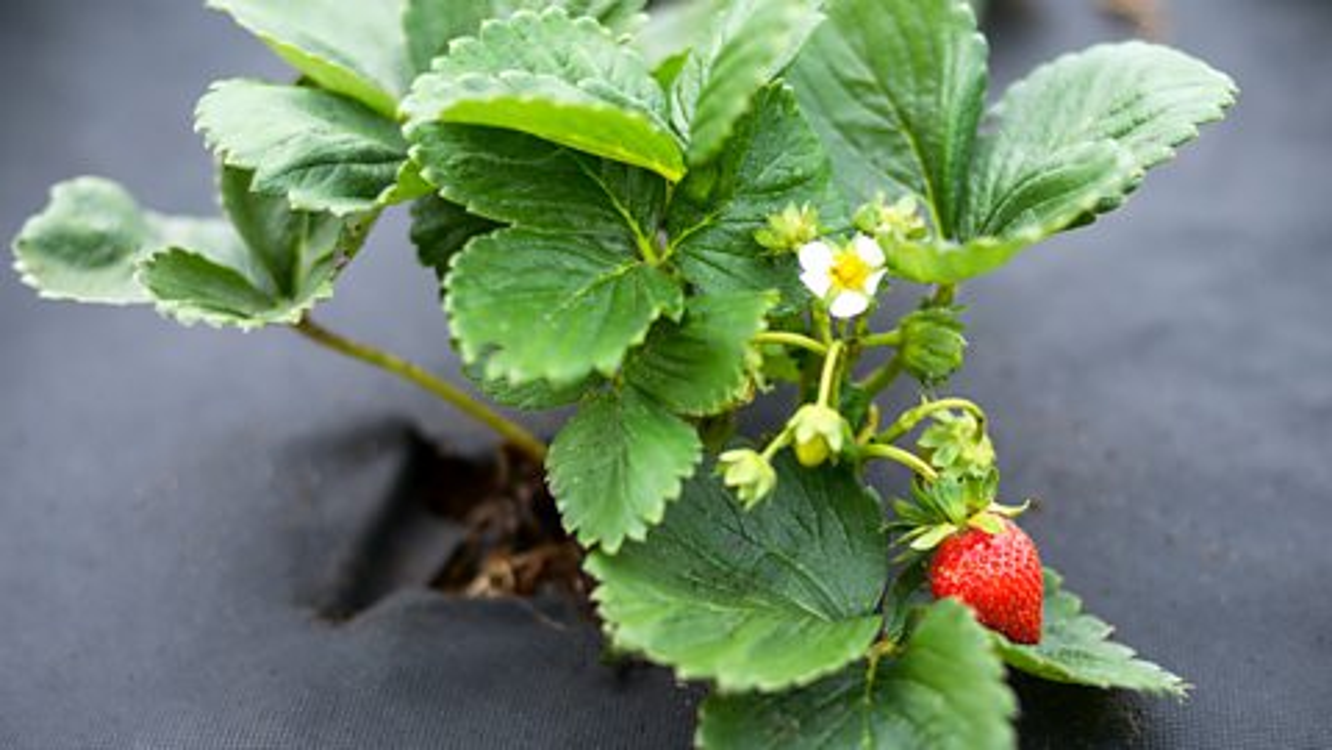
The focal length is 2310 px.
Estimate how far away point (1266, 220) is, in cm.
86.5
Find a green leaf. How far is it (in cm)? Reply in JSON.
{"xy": [753, 581], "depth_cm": 60.3}
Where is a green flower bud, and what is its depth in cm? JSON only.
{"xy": [933, 345], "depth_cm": 60.9}
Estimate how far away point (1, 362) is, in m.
0.82
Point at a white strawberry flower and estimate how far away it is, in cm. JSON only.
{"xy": [842, 273], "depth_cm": 60.0}
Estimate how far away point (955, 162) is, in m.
0.66
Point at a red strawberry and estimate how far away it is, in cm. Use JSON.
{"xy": [994, 579], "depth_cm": 59.3}
